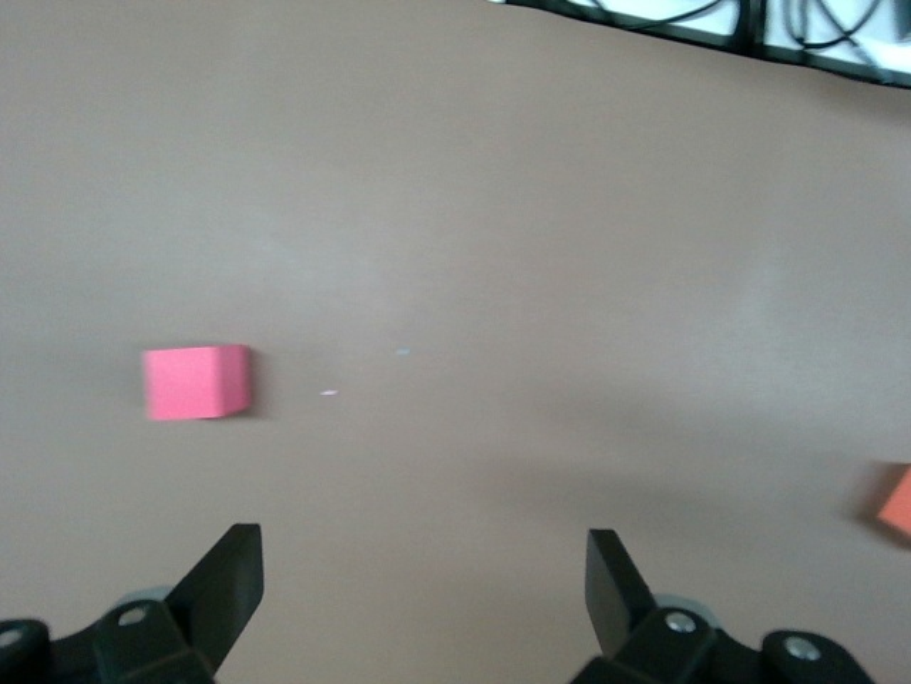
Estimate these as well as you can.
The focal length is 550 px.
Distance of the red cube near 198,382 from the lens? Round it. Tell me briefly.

Estimated at 0.46 metres.

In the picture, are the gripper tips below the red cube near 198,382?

Yes.

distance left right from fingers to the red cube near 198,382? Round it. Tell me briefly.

About 0.21 metres to the left.

